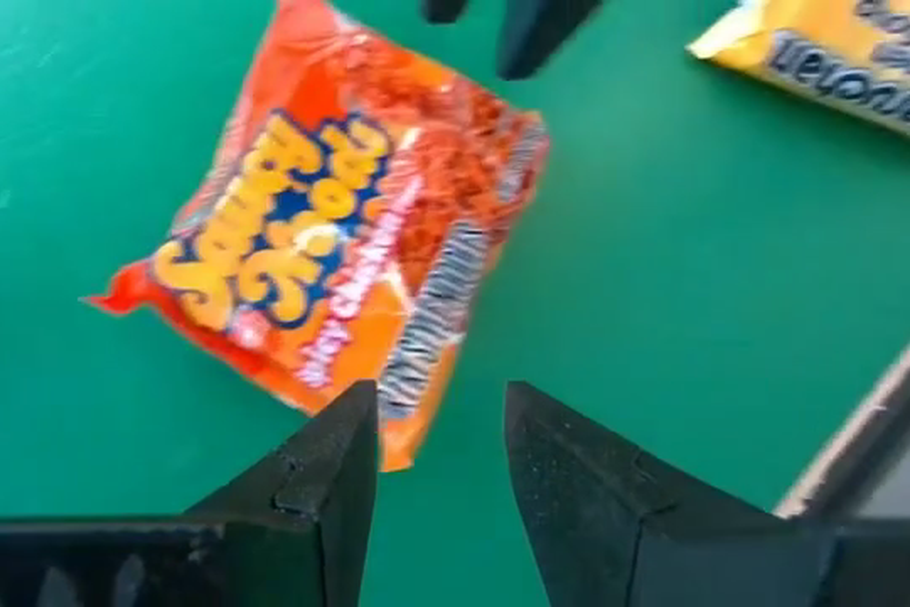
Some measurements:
[request] left/right distance from the fingertips to the yellow packet at <838, 49>
[reply] right 159 mm
[request] Estimate the camera's range to the yellow packet at <838, 49>.
[reply] 206 mm
[request] How far off are the gripper fingertips from the orange Maruchan packet at <322, 260>?
[reply] 78 mm
